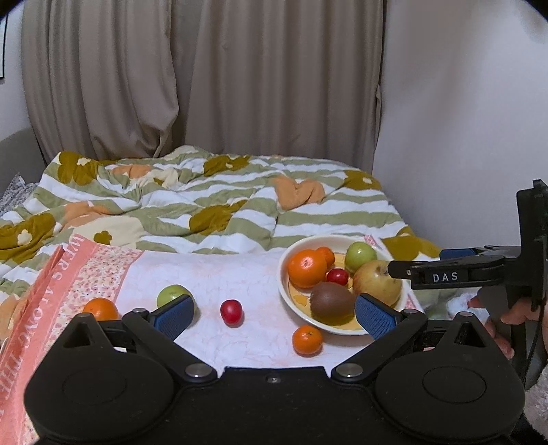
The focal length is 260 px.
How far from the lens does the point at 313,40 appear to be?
3.357 ft

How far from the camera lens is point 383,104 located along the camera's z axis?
115.0 centimetres

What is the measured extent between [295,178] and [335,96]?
0.621 metres

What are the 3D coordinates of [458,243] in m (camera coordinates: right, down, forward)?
(0.671, 0.016, 0.759)

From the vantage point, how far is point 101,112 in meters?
1.036

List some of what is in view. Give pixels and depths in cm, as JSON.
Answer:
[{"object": "red fruit", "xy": [232, 310], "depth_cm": 32.2}, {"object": "small orange", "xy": [307, 339], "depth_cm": 28.8}, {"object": "white towel", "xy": [212, 280], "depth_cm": 38.9}]

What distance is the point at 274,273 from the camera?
16.11 inches

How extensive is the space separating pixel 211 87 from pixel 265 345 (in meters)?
1.310

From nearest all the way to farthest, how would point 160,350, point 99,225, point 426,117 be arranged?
point 160,350 → point 99,225 → point 426,117

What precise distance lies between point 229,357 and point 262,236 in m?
0.492

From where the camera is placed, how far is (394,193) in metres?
1.187

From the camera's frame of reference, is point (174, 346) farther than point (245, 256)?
No

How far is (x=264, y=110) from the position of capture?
129.2 centimetres

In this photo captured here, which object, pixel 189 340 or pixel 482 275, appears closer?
pixel 482 275

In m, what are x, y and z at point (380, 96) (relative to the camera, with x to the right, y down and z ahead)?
(0.565, -0.766, 1.133)

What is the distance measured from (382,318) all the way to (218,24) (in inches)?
56.93

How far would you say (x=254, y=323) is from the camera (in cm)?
33.3

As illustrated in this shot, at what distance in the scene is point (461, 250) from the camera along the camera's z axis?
10.07 inches
